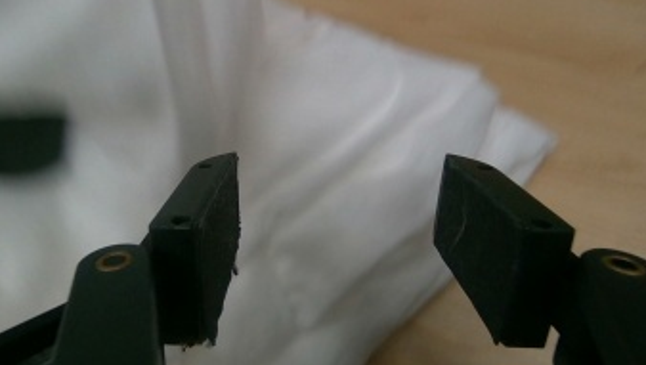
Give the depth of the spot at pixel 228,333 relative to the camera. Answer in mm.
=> 123
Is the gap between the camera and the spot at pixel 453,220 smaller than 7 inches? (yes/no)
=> Yes
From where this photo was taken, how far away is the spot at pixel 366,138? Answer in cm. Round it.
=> 18
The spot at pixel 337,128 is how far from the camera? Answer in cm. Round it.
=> 18
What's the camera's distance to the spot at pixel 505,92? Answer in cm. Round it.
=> 19
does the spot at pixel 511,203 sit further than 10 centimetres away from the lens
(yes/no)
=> No
